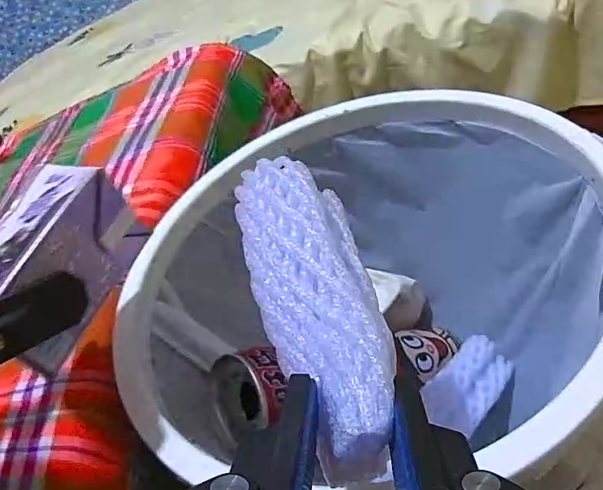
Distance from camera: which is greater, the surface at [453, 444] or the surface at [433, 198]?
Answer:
the surface at [433, 198]
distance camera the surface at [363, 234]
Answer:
33.2 centimeters
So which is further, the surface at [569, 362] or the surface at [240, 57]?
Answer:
the surface at [240, 57]
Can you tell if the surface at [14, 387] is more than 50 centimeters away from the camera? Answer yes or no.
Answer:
no
